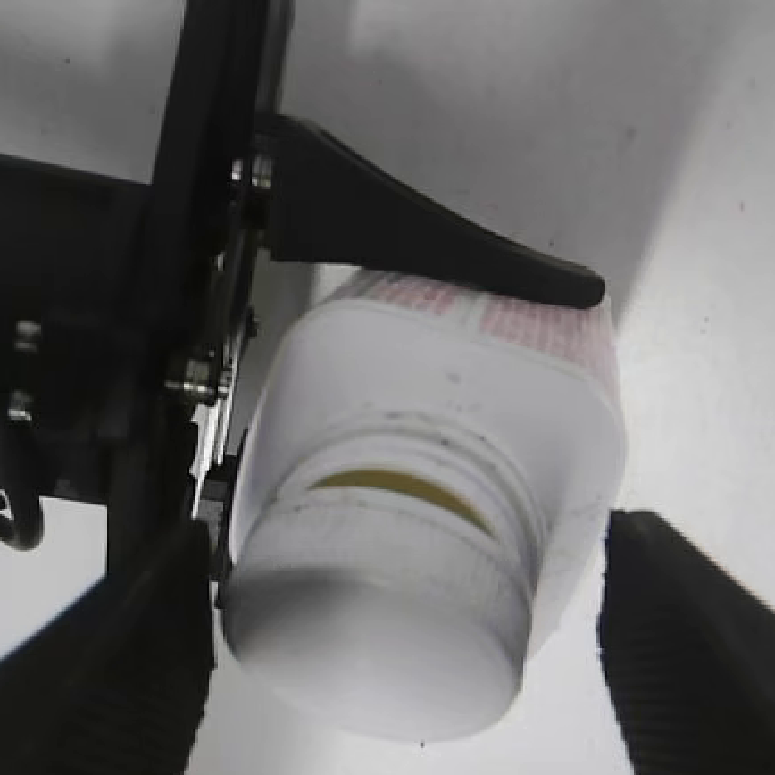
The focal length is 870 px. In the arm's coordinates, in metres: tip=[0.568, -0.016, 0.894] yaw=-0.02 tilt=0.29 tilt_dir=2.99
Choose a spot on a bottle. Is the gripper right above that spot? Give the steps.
Bottle: pixel (431, 474)
Where the gripper would land: (408, 580)
Gap right in the picture ≈ 0.005 m
Gap up in the picture ≈ 0.019 m
Picture right, in the arm's axes = (cos(yaw), sin(yaw)) = (cos(-0.02), sin(-0.02)) = (1.000, -0.020)
Picture up, in the arm's axes = (-sin(yaw), cos(yaw)) = (0.020, 1.000)
Move = gap right × picture right + gap up × picture up = 0.005 × (1.000, -0.020) + 0.019 × (0.020, 1.000) = (0.005, 0.019) m
Goal = tip + move = (0.568, -0.016) + (0.005, 0.019) = (0.573, 0.003) m
Distance to move = √(0.005² + 0.019²) = 0.01965 m
Lined up (within 0.02 m)? 0.01965 < 0.02, so yes
